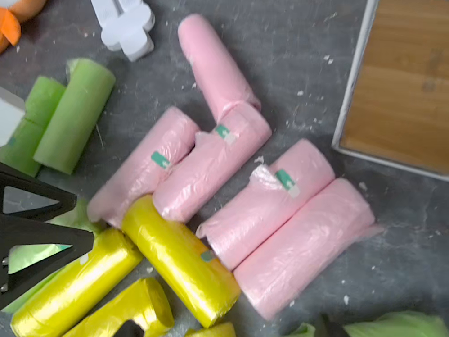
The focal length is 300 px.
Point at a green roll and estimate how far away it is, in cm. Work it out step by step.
Position in the image: (92, 79)
Edge pixels: (55, 169), (95, 62)
Span in pixels = √((95 − 55)² + (169 − 62)²) = 114 px
Actual span ≈ 13.1 cm
Depth = focal length × actual span / span in pixels = 300 × 13.1 / 114 = 34.5 cm
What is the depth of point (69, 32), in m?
0.467
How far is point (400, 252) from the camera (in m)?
0.279
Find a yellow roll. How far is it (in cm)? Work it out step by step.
Position in the image: (194, 273)
Edge pixels: (135, 201), (227, 311)
Span in pixels = √((227 − 135)² + (311 − 201)²) = 143 px
Actual span ≈ 13.0 cm
Depth = focal length × actual span / span in pixels = 300 × 13.0 / 143 = 27.3 cm
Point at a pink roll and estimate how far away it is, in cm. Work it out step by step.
Position in the image: (281, 187)
Edge pixels: (212, 248), (319, 152)
Span in pixels = √((319 − 212)² + (248 − 152)²) = 144 px
Actual span ≈ 12.9 cm
Depth = focal length × actual span / span in pixels = 300 × 12.9 / 144 = 26.9 cm
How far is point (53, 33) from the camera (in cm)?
47.4
